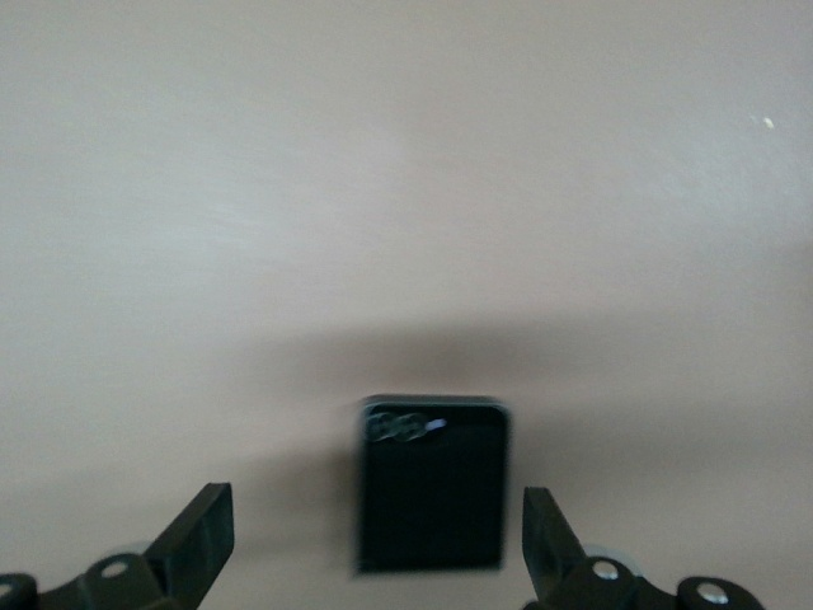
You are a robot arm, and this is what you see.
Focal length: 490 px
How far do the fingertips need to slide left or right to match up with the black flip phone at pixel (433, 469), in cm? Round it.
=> right 2
